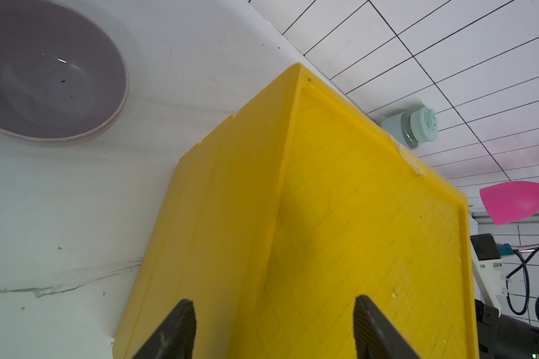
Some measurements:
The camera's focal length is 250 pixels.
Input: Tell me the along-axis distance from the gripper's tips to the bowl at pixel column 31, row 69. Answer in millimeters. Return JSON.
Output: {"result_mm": 183}
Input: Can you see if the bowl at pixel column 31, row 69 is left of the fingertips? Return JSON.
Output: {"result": true}
